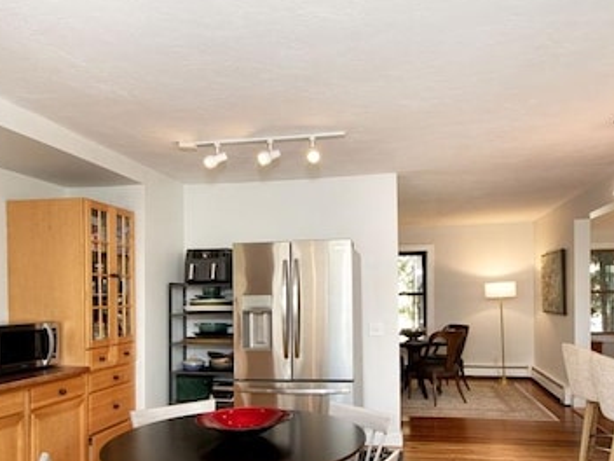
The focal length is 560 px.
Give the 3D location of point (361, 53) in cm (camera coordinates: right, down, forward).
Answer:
(24, -77, 251)

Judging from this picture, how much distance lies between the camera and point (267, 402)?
13.6 feet

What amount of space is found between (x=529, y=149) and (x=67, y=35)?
3242 mm

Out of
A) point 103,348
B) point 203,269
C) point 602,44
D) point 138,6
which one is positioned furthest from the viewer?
point 203,269

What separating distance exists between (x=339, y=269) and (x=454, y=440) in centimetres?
209

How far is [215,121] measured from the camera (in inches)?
133

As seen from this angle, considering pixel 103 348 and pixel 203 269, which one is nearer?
pixel 103 348

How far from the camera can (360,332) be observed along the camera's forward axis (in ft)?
15.7

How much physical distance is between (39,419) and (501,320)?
7045mm

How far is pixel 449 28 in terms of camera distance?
2303 millimetres

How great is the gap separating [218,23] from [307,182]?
2.91 metres

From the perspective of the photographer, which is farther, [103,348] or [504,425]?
[504,425]

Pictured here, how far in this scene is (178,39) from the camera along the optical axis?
2.31 meters

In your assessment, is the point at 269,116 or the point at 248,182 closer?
the point at 269,116

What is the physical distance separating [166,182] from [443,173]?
2.45 meters

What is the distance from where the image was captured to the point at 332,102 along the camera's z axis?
311 cm

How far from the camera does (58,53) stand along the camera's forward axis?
240cm

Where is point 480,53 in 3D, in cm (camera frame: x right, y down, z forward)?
(76, -77, 254)

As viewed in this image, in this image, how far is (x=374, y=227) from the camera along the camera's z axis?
4927 mm

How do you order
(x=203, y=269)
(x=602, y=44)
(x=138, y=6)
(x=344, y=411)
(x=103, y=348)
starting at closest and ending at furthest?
(x=138, y=6), (x=602, y=44), (x=344, y=411), (x=103, y=348), (x=203, y=269)

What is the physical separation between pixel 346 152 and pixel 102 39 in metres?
2.21

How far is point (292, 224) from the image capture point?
5058mm

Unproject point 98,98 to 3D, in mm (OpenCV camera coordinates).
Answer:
(-1116, -698, 2957)
